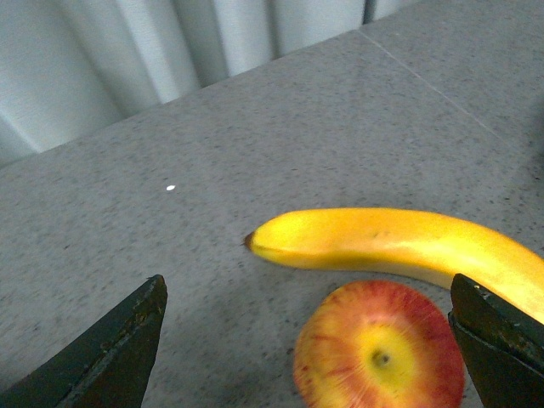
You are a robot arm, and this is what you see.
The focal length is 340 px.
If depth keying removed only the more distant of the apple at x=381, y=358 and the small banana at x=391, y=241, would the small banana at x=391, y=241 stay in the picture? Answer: no
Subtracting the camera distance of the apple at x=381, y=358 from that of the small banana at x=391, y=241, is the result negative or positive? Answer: positive
